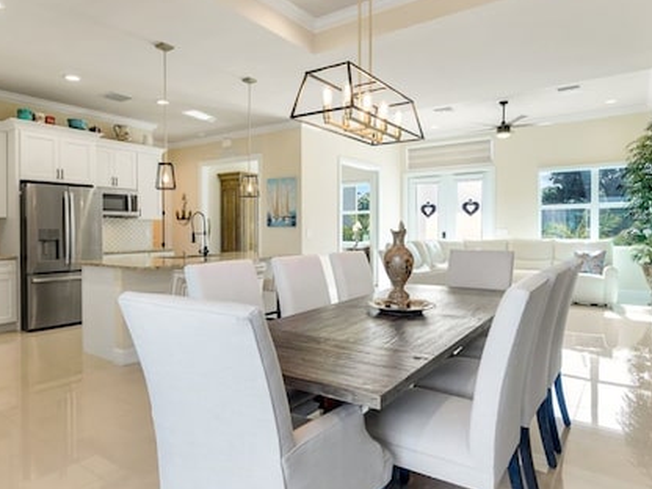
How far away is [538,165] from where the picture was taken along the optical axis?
7.57 m

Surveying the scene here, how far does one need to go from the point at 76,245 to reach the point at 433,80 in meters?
4.53

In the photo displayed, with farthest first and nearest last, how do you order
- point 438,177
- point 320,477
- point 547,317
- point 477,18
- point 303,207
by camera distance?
point 438,177 > point 303,207 > point 477,18 > point 547,317 > point 320,477

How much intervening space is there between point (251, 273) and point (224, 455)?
1462 millimetres

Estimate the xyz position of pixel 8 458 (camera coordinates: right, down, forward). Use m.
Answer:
(-1.66, 1.11, 2.26)

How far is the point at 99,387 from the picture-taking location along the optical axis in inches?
127

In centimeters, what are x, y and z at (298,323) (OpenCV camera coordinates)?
(-14, 39, 217)

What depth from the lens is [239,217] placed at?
8.33 metres

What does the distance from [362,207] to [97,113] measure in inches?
191

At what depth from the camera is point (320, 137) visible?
6.58m

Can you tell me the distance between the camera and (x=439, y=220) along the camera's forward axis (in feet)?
28.1

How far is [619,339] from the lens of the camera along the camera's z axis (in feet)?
15.3

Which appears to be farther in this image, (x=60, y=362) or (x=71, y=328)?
(x=71, y=328)

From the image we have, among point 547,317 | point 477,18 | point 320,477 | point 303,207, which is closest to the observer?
point 320,477

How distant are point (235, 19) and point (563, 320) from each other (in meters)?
2.96

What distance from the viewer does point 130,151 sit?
241 inches

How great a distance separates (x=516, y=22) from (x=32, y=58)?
13.8 ft

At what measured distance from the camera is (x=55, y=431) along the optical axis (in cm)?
255

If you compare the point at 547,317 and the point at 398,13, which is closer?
the point at 547,317

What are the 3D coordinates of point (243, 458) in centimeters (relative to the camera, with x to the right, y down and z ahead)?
(-22, 56, 117)

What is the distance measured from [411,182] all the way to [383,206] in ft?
3.17

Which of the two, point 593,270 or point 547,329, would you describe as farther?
point 593,270

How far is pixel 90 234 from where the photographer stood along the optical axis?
5.36 m
